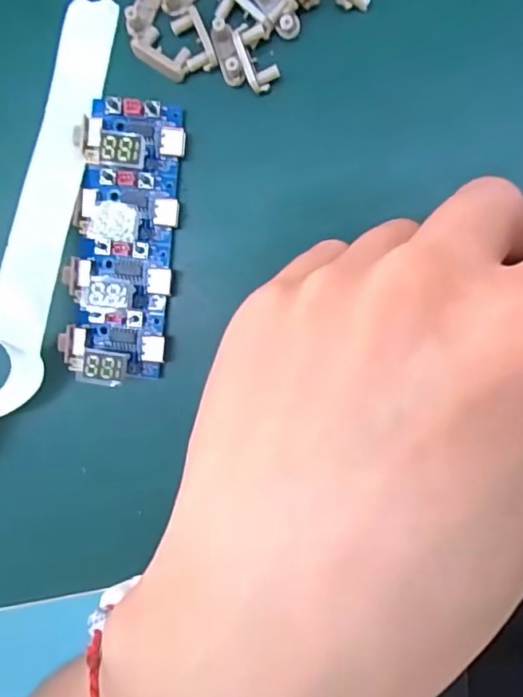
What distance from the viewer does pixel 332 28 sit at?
0.17 m

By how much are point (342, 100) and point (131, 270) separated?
8.7 centimetres

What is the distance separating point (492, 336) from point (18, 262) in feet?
0.44

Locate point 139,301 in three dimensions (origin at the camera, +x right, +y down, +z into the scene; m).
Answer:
(-0.039, -0.015, 0.173)

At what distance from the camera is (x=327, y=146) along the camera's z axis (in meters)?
0.17

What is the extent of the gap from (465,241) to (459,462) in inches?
1.73

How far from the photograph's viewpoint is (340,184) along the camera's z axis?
0.578 feet

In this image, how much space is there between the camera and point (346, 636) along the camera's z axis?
9.0 cm

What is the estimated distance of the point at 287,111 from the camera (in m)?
0.17

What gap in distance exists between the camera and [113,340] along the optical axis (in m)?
0.18

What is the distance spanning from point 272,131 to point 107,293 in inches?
2.90

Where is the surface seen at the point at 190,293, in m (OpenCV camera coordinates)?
(-0.024, -0.018, 0.179)

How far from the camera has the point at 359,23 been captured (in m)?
0.17

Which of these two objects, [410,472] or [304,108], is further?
[304,108]

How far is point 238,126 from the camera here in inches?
6.81

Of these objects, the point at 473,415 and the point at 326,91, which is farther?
the point at 326,91

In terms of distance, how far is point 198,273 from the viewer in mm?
178

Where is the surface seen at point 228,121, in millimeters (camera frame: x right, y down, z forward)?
(-11, -73, 173)

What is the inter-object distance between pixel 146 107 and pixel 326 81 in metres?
0.06

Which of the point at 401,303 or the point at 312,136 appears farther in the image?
the point at 312,136

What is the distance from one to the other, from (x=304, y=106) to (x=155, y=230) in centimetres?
6.2
